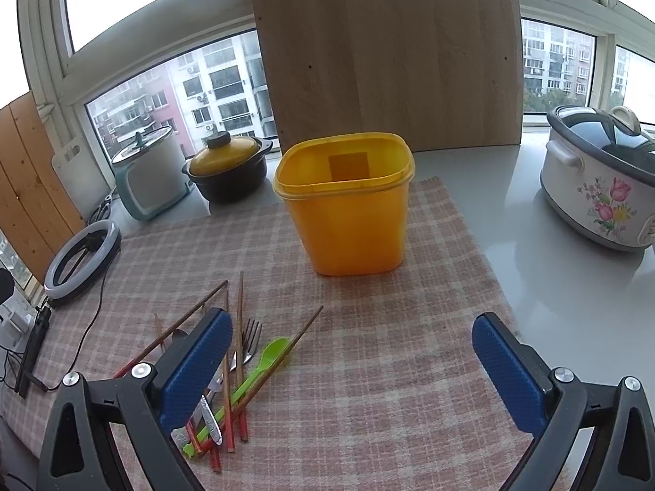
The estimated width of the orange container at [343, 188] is 12.0 cm.
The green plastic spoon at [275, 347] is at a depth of 28.4 cm.
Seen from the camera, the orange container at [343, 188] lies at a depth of 26.1 cm.
